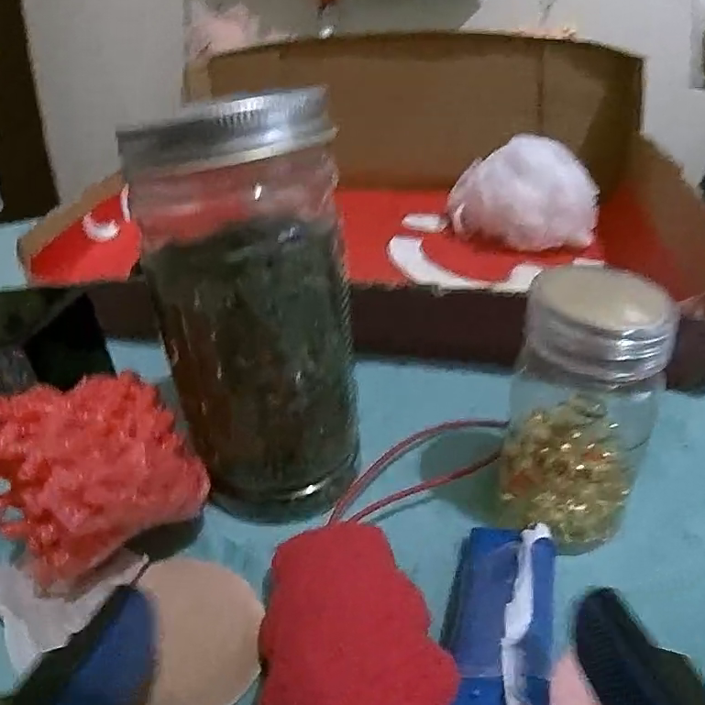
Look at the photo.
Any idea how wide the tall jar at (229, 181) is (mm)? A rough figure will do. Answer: 52 mm
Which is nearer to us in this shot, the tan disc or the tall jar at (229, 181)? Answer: the tall jar
